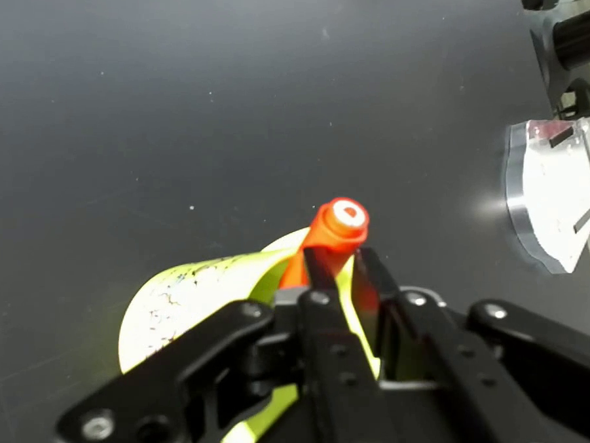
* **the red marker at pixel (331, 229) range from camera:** 0.161 m
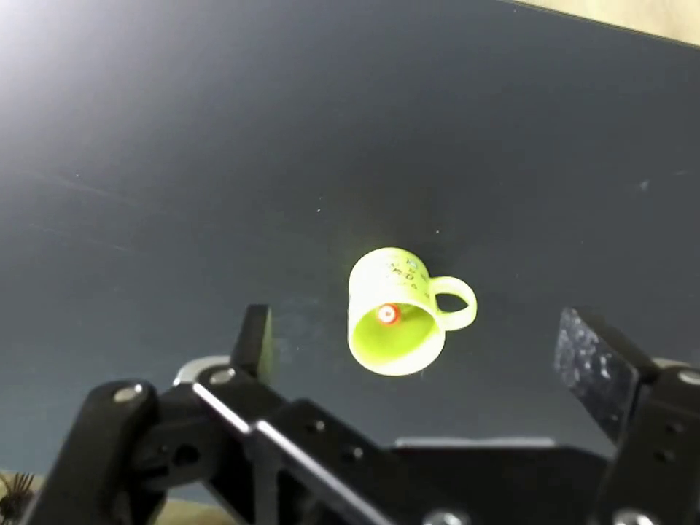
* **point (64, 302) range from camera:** 0.578 m
